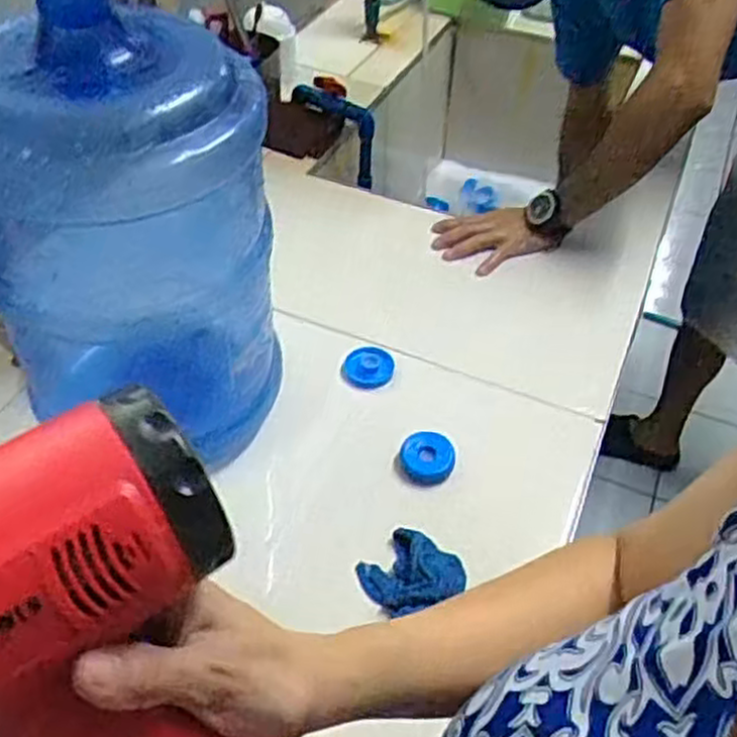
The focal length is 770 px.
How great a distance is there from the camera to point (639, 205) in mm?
1098

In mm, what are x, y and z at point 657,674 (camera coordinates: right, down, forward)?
(95, 100, 253)

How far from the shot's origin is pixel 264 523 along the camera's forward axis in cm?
94.4

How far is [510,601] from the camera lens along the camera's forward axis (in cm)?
37.9

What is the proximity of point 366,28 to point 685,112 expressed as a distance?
1.05m

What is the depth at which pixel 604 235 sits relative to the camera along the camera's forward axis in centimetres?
112.7

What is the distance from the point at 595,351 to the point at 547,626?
0.91 m

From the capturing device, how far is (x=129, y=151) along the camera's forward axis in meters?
0.55

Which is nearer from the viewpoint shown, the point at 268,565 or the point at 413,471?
the point at 413,471

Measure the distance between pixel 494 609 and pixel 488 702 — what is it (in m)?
0.07

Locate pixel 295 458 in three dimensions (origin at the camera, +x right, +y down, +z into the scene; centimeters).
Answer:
(-8.8, 10.8, 92.7)

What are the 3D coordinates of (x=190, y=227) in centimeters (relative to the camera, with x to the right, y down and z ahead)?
(-14.0, -11.0, 60.6)

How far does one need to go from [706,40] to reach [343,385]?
0.58m

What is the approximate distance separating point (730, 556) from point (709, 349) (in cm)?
173.5

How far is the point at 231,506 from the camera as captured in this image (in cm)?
93.4

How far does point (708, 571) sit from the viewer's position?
26.7 centimetres

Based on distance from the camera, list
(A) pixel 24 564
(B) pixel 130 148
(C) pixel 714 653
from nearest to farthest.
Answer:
(A) pixel 24 564 < (C) pixel 714 653 < (B) pixel 130 148

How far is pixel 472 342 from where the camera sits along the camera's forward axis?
3.856 feet

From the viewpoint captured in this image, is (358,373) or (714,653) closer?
(714,653)

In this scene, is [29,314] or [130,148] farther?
[29,314]

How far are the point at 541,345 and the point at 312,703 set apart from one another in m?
0.97

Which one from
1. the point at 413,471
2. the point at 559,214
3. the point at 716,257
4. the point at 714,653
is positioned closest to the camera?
the point at 714,653

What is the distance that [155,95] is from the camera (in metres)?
0.56
